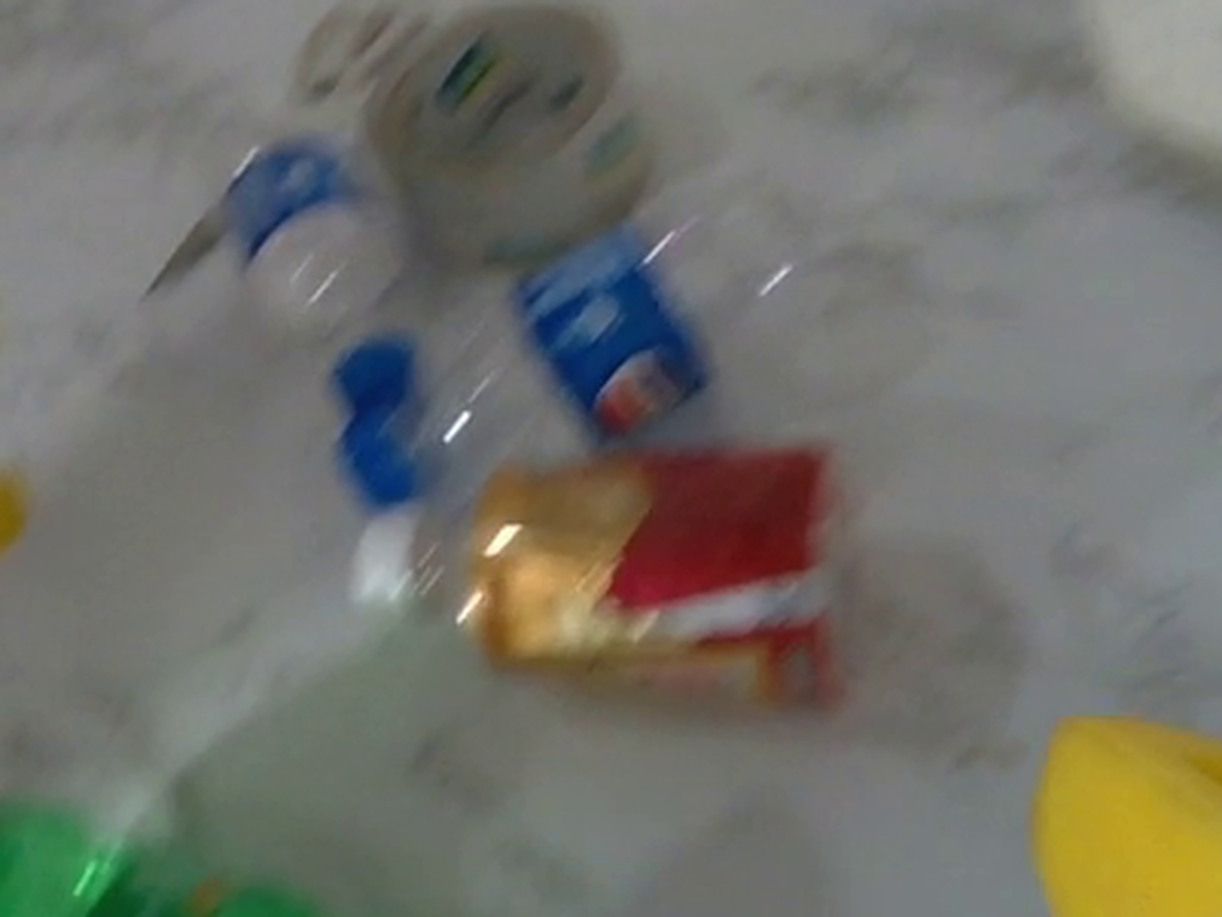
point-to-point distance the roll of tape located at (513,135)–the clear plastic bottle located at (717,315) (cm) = 12.7
